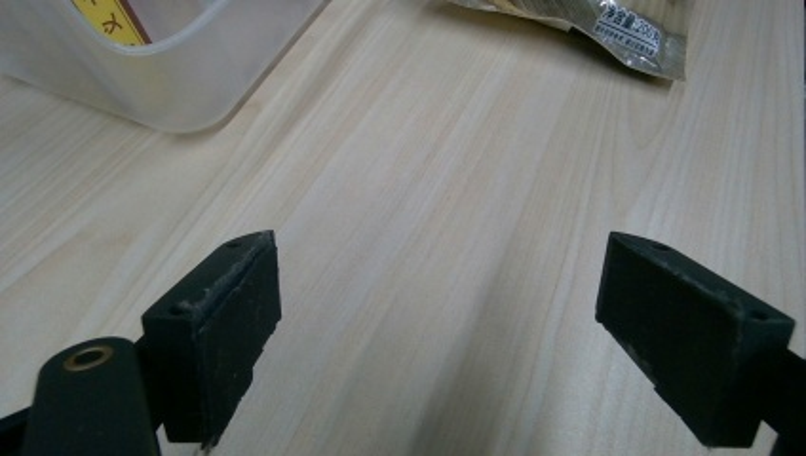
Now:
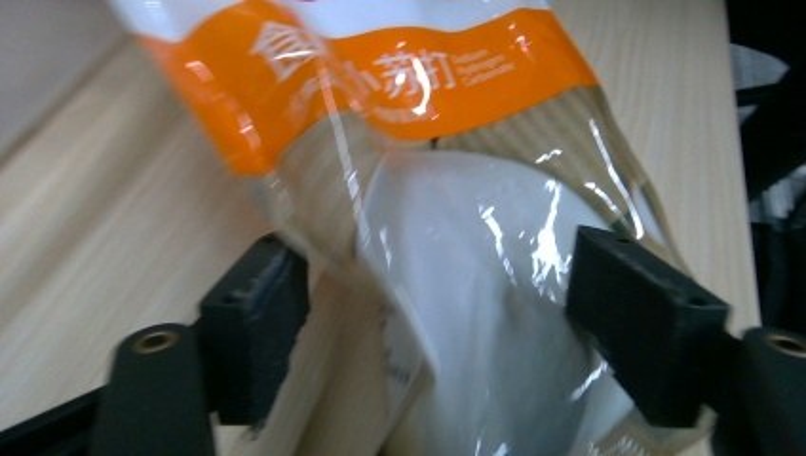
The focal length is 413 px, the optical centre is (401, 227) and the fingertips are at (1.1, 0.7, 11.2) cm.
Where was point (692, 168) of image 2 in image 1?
[747, 67]
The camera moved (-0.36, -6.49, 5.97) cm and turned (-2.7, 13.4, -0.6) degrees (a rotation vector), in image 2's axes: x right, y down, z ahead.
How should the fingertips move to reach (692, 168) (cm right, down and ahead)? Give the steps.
In image 1: (747, 67)
Lens distortion: small
Without the rotation = (747, 67) rotated by (2.7, -13.4, 0.6) degrees = (613, 72)
Disparity in y = 72 - 168 = -96 px
Pixels from centre = 72 - 227 = -155 px
Depth = (focal length * move down - pixels from centre * move ahead) / disparity = (413 * (-6.49) - (-155) * 5.97) / (-96) = (-2680.37 - (-925.35)) / (-96) = -1755.02 / (-96) = 18.3 cm
Right of the camera ~ 13.1 cm
Down from the camera ~ -2.6 cm
From the fingertips = (right, down, depth) - fingertips = (13.1, -2.6, 18.3) - (1.1, 0.7, 11.2) = (12.0, -3.3, 7.1) cm
Between the fingers? no
